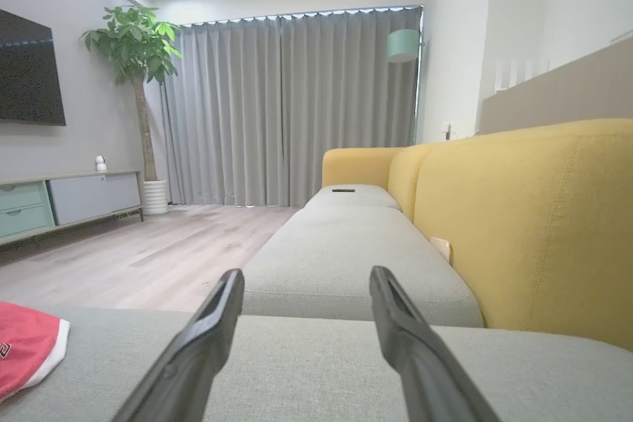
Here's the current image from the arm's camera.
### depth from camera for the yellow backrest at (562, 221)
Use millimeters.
490

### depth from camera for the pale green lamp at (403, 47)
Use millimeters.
2794

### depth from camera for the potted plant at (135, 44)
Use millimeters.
2828

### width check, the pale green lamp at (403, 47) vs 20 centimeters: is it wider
Yes

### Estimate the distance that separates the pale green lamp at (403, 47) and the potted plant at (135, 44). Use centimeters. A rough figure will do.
247

